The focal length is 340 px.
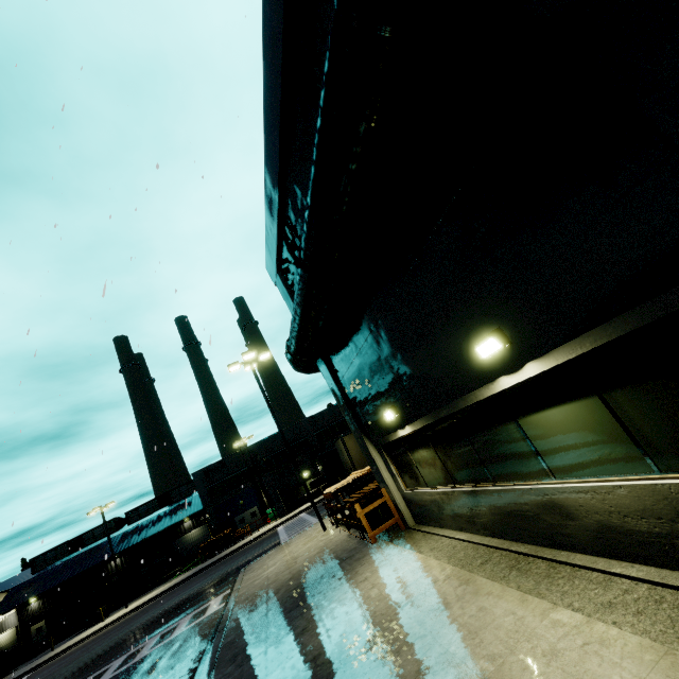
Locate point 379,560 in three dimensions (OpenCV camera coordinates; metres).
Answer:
(1.02, 5.70, 8.74)

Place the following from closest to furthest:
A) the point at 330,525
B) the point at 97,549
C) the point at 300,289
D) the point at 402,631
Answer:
1. the point at 402,631
2. the point at 300,289
3. the point at 330,525
4. the point at 97,549

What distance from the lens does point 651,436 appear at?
359cm

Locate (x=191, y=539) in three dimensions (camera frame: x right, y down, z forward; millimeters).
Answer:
(-21157, 28588, 48531)

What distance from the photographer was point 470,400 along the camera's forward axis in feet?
19.2

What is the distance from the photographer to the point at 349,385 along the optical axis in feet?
36.7

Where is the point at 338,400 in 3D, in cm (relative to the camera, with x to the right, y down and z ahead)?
(-2, 218, 1214)

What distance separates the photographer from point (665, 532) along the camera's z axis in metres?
3.70

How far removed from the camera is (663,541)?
148 inches

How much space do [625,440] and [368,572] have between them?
22.6 feet

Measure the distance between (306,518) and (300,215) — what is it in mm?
26609

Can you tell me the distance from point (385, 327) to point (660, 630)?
5.69 meters

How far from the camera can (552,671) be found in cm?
330

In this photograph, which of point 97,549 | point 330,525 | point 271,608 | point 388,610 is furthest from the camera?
point 97,549

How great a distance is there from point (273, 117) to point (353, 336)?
19.0 feet

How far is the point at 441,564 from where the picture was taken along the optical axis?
668cm

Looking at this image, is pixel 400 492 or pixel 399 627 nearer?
pixel 399 627

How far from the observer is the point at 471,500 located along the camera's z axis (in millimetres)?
7027

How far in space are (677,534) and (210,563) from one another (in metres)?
37.0

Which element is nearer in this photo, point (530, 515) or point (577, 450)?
point (577, 450)

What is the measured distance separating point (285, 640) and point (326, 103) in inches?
383

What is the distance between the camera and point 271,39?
22.7 feet

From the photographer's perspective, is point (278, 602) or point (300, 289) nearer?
point (300, 289)
